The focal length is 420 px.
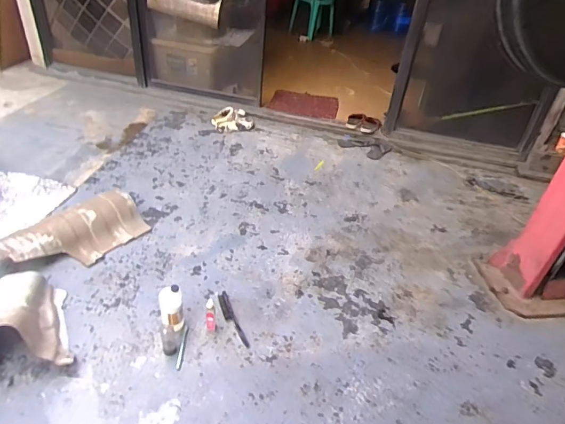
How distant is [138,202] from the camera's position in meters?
2.139

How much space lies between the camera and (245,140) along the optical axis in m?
2.696

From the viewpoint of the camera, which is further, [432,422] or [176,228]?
[176,228]

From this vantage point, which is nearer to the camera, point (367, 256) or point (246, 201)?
point (367, 256)

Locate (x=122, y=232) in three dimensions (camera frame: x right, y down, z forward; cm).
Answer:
(-76.8, 9.6, 197.0)

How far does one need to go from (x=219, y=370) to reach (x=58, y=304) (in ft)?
2.302

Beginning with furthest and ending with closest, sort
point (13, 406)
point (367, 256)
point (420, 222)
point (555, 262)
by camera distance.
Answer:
point (420, 222) > point (367, 256) > point (555, 262) > point (13, 406)

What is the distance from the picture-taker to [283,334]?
1.620 m

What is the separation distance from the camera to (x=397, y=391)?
1.505m

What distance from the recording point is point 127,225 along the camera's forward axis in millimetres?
2003

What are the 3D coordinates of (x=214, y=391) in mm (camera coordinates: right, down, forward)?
(-237, 621, 1437)

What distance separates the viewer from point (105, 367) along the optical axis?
57.17 inches

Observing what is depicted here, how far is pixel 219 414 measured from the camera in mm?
1374

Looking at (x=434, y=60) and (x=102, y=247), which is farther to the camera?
(x=434, y=60)

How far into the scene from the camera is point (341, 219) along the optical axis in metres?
2.170

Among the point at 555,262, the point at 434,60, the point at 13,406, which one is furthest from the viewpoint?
the point at 434,60

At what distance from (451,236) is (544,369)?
0.737m

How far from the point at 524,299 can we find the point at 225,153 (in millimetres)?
1727

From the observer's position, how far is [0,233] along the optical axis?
1.931 meters

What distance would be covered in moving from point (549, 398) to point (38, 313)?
6.028 ft

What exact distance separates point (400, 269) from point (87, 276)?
1385 mm

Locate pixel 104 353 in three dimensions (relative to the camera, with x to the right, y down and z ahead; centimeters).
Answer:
(-65.2, 51.9, 149.8)

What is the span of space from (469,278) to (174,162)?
168.5 centimetres
